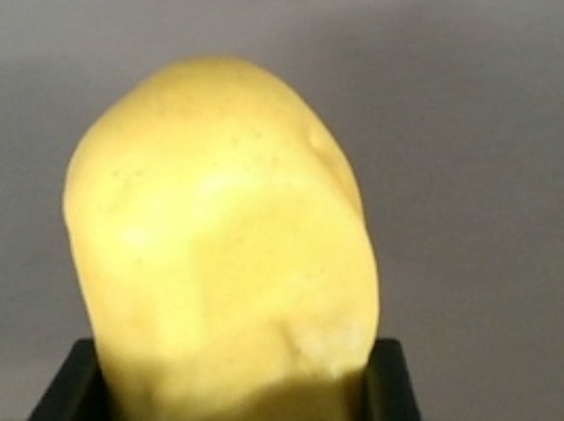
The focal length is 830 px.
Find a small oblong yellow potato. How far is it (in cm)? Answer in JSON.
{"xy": [213, 213], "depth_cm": 12.6}
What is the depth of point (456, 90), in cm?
25.2
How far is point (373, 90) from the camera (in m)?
0.25
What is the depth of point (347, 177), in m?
0.14
